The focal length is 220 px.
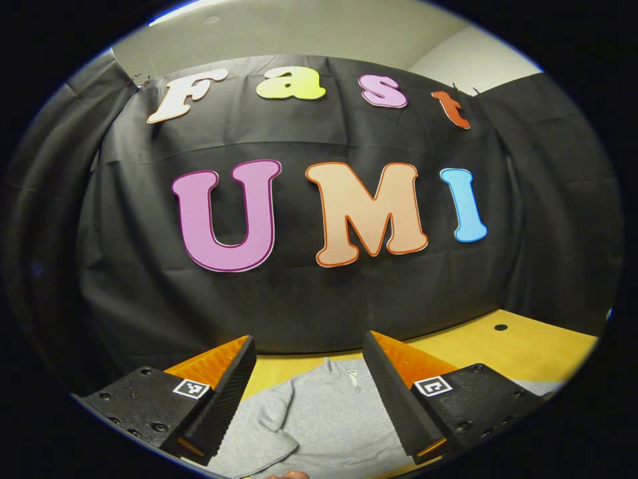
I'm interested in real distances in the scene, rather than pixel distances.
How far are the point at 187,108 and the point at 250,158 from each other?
0.369 meters

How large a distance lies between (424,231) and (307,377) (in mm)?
543

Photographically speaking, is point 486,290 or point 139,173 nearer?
point 139,173

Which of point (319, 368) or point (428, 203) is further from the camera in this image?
point (428, 203)

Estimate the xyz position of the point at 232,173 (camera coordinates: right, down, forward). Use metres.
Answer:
(-0.221, -0.194, 0.490)

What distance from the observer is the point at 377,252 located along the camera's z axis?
54.2cm

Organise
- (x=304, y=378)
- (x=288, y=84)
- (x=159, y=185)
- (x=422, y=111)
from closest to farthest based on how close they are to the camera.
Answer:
(x=304, y=378) < (x=159, y=185) < (x=288, y=84) < (x=422, y=111)

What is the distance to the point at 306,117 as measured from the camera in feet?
1.766

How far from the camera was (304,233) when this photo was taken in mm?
525

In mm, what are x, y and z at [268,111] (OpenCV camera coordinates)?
(-146, -440, 522)

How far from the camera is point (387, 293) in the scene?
548 mm

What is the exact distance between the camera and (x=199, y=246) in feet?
1.599

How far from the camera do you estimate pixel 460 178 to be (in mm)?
586

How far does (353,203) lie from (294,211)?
15.0 centimetres

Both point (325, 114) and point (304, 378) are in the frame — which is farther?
point (325, 114)

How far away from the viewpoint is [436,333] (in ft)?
1.829

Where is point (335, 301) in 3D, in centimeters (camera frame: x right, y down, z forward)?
(4.6, 18.5, 54.1)

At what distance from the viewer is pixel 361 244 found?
538 mm

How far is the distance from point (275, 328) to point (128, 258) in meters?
0.493

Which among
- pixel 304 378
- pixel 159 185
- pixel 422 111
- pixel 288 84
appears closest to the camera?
pixel 304 378

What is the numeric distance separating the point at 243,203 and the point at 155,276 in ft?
1.142

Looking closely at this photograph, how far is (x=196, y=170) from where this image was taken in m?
0.486

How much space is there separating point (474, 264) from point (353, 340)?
48.0cm
